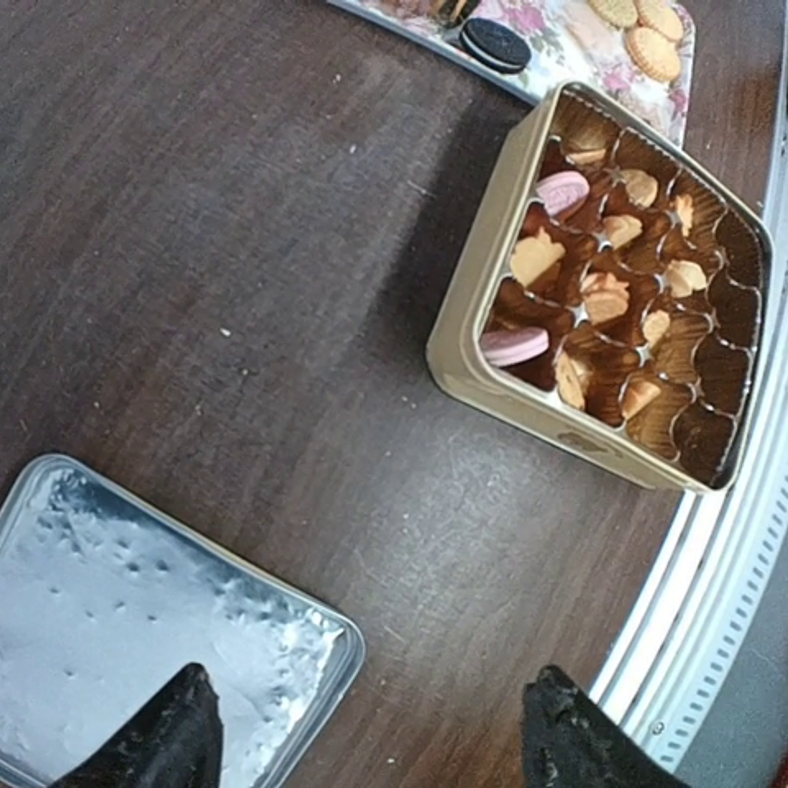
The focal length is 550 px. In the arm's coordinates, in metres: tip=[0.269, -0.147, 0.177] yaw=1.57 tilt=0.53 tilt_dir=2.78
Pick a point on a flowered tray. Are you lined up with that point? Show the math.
Flowered tray: at (575, 45)
Where the gripper would land: (297, 543)
Offset right in the image ≈ 0.181 m
Offset up in the image ≈ 0.326 m
Image right, in the arm's axes = (cos(yaw), sin(yaw)) = (cos(1.57), sin(1.57)) = (0.001, 1.000)
Image up, in the arm's axes = (-sin(yaw), cos(yaw)) = (-1.000, 0.001)
Move = offset right · image right + offset up · image up = 0.181 · (0.001, 1.000) + 0.326 · (-1.000, 0.001) = (-0.326, 0.181) m
Target = tip + move = (0.269, -0.147) + (-0.326, 0.181) = (-0.057, 0.034) m
Distance to move = √((-0.326)² + 0.181²) = 0.373 m
Lined up (within 0.02 m)? 0.373 ≥ 0.02, so no
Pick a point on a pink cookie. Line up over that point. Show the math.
Pink cookie: at (506, 348)
Where the gripper would land: (297, 543)
Offset right in the image ≈ 0.087 m
Offset up in the image ≈ 0.091 m
Image right, in the arm's axes = (cos(yaw), sin(yaw)) = (cos(1.57), sin(1.57)) = (0.001, 1.000)
Image up, in the arm's axes = (-sin(yaw), cos(yaw)) = (-1.000, 0.001)
Move = offset right · image right + offset up · image up = 0.087 · (0.001, 1.000) + 0.091 · (-1.000, 0.001) = (-0.091, 0.087) m
Target = tip + move = (0.269, -0.147) + (-0.091, 0.087) = (0.178, -0.060) m
Distance to move = √((-0.091)² + 0.087²) = 0.126 m
Lined up already (within 0.02 m)? 0.126 ≥ 0.02, so no
